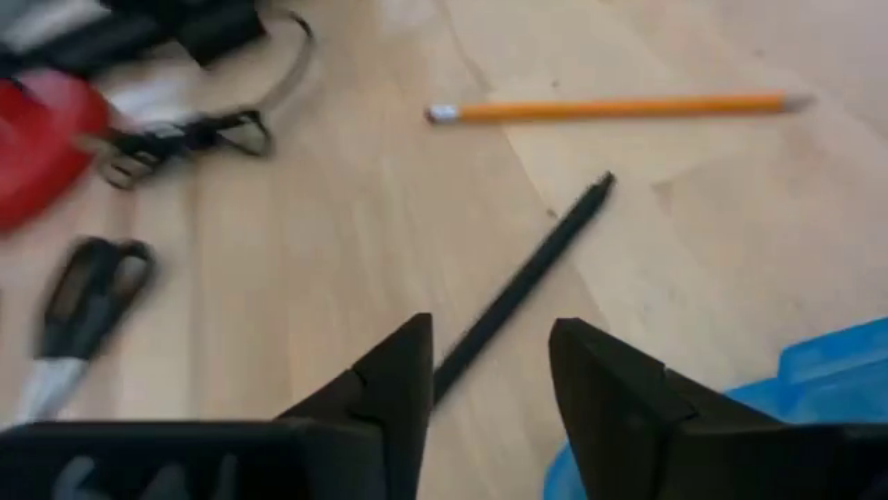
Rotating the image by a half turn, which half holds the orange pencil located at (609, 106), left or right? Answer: left
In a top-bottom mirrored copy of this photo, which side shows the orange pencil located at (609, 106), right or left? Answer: right
